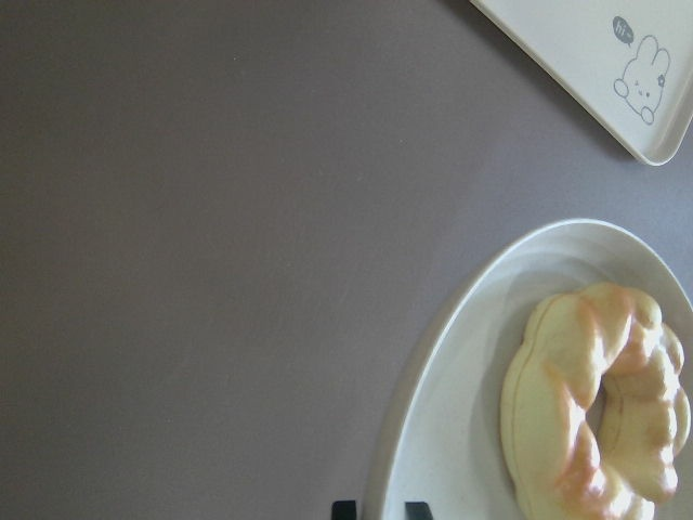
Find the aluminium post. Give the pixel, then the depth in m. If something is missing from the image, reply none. none
